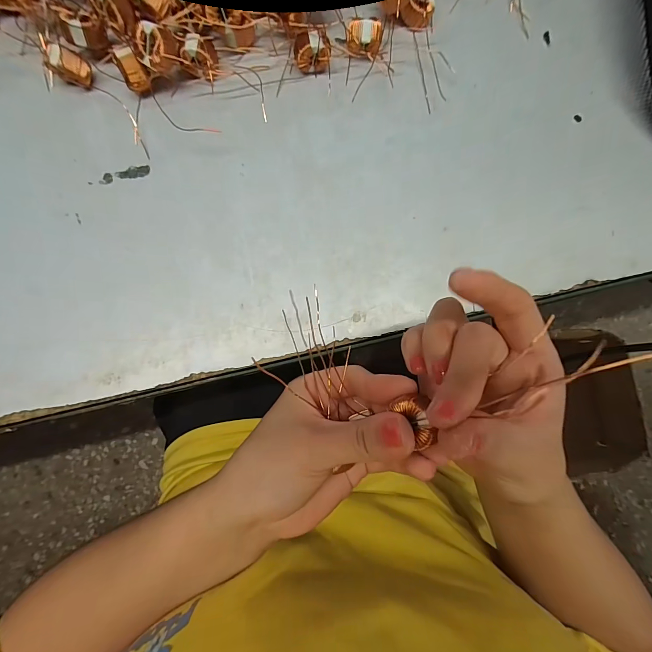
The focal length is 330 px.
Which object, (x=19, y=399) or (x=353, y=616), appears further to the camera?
(x=19, y=399)

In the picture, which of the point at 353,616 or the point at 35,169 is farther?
the point at 35,169

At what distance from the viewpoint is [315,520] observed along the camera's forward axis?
182 mm

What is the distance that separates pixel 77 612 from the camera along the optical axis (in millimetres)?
198

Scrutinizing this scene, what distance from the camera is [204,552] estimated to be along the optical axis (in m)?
0.175

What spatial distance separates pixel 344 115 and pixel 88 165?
0.184m

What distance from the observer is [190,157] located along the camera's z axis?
234mm

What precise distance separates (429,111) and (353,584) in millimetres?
324

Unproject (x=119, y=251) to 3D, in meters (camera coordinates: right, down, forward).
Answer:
(-0.139, -0.050, 0.223)

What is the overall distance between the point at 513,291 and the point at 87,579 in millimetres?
286

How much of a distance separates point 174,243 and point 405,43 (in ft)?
0.762

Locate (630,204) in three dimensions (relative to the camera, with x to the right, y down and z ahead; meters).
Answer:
(0.232, -0.092, 0.252)

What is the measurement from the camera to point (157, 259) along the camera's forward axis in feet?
0.733

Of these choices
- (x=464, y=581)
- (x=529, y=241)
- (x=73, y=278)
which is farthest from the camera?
(x=529, y=241)

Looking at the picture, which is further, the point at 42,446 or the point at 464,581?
the point at 42,446

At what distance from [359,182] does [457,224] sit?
77 millimetres

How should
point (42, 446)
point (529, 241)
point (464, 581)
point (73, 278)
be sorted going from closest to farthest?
point (464, 581), point (73, 278), point (529, 241), point (42, 446)

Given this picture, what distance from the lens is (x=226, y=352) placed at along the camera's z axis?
8.66 inches

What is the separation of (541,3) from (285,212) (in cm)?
27.2

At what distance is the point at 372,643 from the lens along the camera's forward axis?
0.165m

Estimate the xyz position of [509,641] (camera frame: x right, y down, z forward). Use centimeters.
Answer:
(9.3, 16.1, 16.9)

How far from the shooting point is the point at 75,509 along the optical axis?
2.775 ft

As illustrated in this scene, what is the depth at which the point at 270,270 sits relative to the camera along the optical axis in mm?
228
